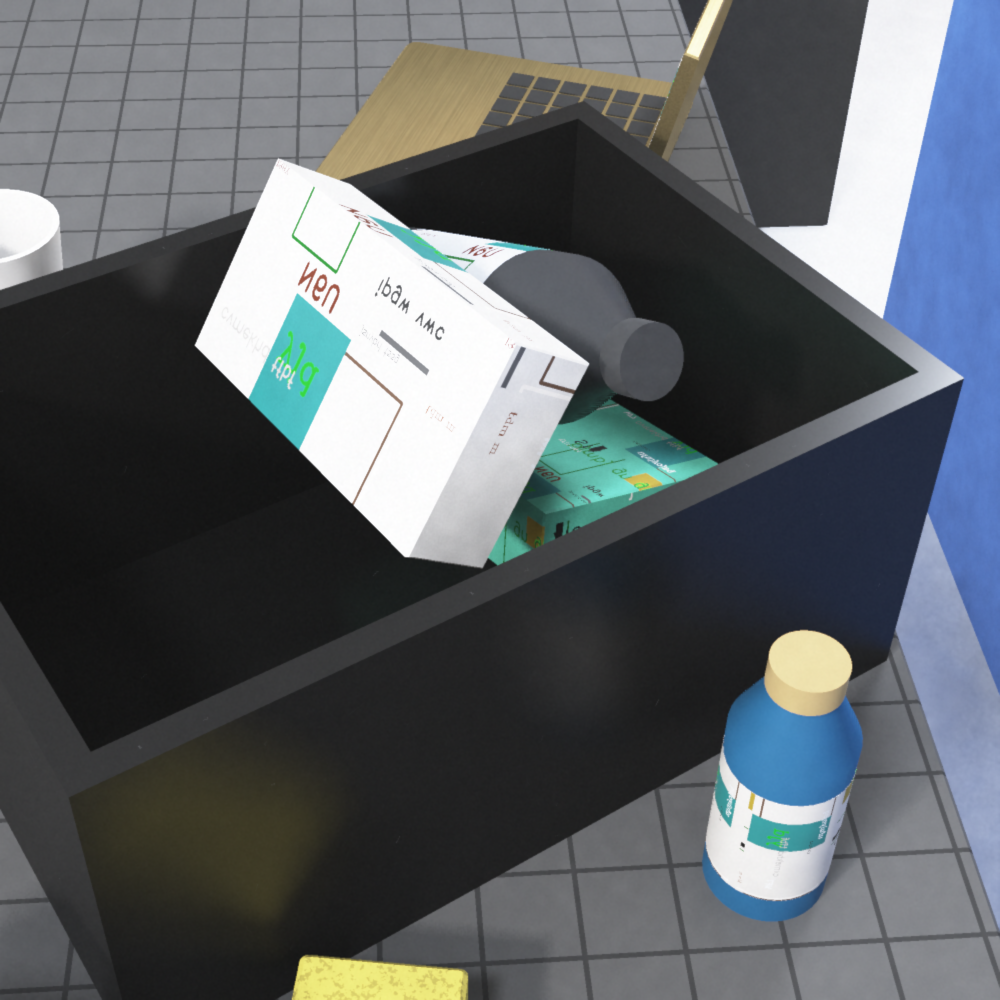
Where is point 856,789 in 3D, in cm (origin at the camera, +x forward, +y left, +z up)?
(71.0, -15.6, -12.7)

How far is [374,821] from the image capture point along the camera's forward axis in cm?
59.5

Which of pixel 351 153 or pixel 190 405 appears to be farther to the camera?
pixel 351 153

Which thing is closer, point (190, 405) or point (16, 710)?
point (16, 710)

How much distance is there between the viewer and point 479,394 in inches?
22.89

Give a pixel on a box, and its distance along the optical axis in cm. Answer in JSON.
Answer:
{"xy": [388, 366], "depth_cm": 61.9}

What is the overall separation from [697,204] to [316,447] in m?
0.22

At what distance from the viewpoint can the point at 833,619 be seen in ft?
2.33

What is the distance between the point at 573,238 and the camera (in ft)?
2.75

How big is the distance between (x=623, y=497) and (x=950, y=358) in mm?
1061

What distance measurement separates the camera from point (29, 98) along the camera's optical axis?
113.3 cm

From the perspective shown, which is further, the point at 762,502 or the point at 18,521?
the point at 18,521

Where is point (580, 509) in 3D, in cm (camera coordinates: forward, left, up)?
(66.5, -3.3, -0.4)

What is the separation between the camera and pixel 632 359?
1.987 feet

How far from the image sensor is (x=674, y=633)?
2.095 feet

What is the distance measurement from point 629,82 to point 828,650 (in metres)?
0.65

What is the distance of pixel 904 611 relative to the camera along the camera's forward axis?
1.62m

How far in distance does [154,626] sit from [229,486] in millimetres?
82
